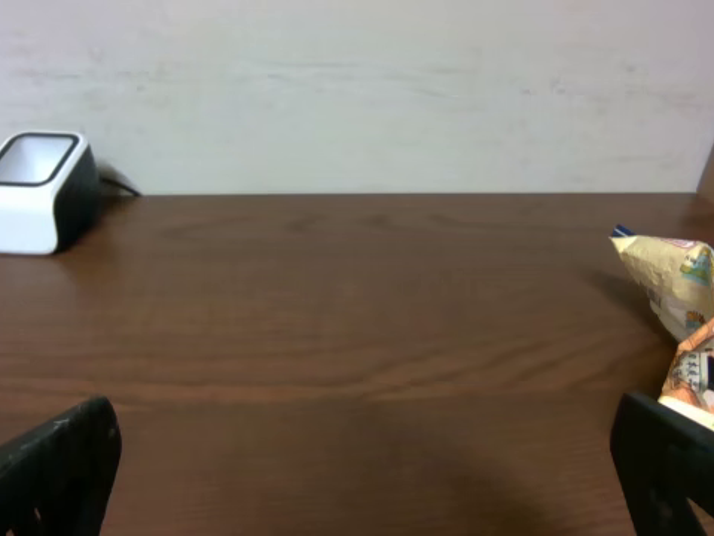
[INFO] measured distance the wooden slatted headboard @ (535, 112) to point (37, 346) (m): Not visible.
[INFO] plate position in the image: Can't see any plate.
